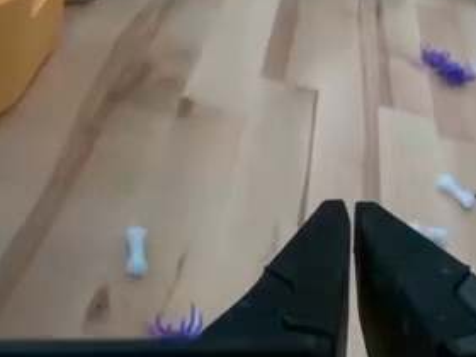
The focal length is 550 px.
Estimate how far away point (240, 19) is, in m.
0.445
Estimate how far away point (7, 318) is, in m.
0.218
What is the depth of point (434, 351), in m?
0.060
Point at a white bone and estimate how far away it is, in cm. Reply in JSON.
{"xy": [136, 254], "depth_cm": 25.2}
